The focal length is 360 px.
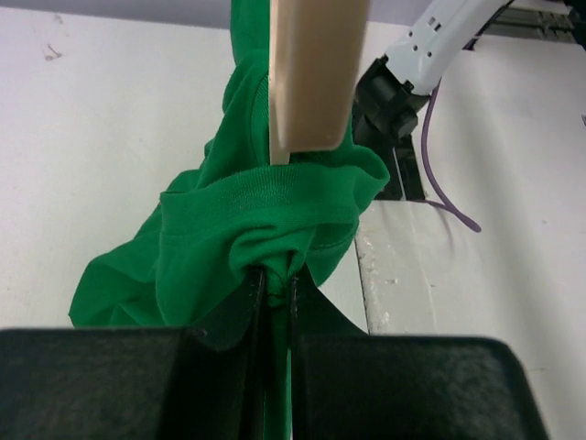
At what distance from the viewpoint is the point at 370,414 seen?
1.20 inches

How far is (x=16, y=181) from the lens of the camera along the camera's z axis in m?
0.454

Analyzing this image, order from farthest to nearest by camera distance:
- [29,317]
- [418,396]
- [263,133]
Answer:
[29,317]
[263,133]
[418,396]

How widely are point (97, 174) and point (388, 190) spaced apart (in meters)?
0.413

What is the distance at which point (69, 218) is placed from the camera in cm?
44.6

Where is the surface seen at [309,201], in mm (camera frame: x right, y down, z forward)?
(4, -8, 129)

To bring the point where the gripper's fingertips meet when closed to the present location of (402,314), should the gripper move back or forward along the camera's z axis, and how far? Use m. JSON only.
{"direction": "forward", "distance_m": 0.316}

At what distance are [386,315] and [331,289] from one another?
0.078 m

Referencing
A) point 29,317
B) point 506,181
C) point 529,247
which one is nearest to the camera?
point 29,317

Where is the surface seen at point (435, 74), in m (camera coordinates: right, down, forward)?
(0.158, -0.170, 0.409)

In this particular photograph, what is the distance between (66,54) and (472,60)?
2.420 ft

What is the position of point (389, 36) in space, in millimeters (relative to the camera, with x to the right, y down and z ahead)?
(175, -360, 683)

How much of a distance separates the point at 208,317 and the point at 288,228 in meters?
0.046

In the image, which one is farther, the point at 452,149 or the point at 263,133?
the point at 452,149

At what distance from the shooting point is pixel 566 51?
781 millimetres

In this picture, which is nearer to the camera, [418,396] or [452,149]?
[418,396]

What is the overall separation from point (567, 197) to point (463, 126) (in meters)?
0.210

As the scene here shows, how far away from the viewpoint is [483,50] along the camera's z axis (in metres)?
0.737

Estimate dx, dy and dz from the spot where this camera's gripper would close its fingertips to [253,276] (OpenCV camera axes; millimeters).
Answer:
(-8, -6, -22)

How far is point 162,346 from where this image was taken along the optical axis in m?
0.041

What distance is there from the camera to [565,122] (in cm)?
68.0

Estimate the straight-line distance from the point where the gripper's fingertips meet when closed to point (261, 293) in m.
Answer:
0.037

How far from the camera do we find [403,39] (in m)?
0.409

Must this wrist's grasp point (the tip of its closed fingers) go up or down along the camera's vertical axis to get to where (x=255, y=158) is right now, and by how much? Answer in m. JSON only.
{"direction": "up", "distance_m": 0.050}

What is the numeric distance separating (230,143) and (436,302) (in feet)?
1.390

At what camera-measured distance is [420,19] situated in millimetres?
389

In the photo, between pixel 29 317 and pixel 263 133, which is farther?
pixel 29 317
